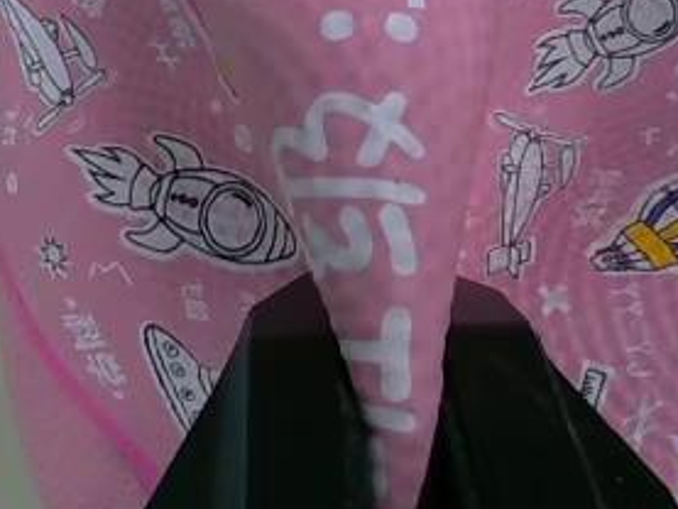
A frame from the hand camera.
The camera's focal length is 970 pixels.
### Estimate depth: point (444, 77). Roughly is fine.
7 cm

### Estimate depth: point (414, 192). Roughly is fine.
7 cm

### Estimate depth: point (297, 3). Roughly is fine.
6 cm

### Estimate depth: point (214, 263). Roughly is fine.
12 cm

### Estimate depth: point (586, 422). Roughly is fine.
7 cm

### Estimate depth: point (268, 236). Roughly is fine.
11 cm

